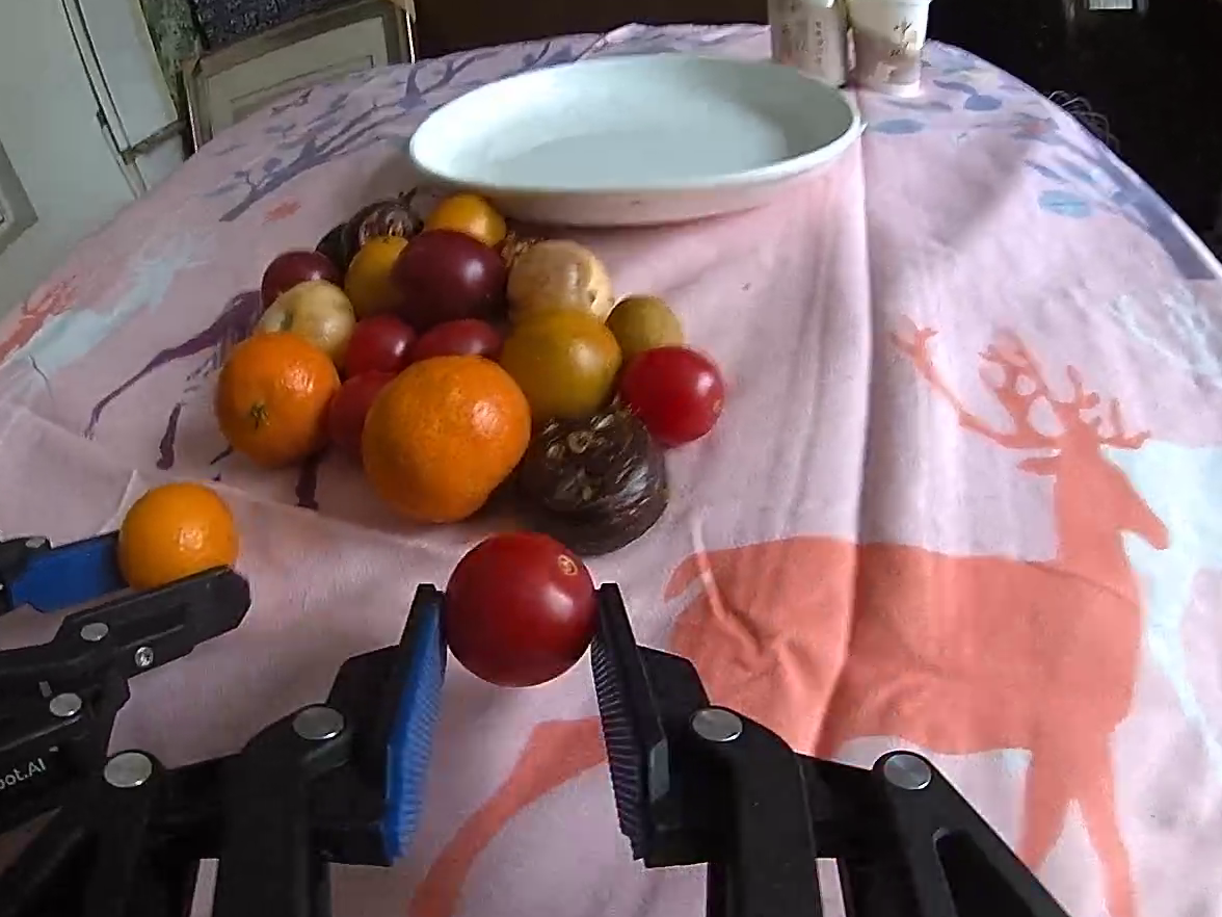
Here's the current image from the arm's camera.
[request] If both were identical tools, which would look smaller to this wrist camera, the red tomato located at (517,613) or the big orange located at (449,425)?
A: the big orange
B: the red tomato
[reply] A
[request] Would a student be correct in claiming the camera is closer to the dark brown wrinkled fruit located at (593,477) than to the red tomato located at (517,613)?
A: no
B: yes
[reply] A
